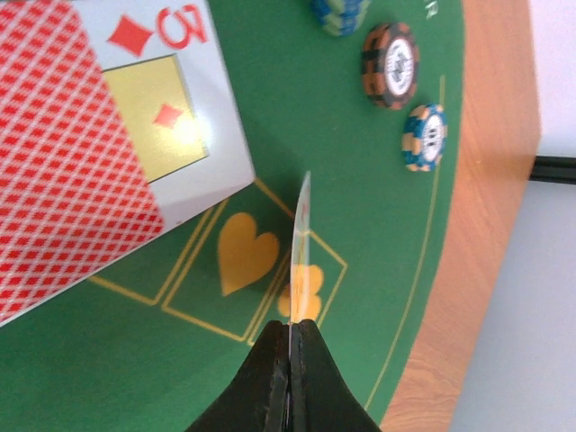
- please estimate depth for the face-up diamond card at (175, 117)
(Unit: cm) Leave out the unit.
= 10.5
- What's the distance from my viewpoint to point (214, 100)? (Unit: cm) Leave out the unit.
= 11.3
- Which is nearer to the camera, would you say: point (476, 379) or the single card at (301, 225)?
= single card at (301, 225)
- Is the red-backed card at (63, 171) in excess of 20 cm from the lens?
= No.
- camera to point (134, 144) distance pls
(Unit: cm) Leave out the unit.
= 9.7
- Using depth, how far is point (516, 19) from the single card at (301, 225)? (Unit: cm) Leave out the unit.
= 33.9
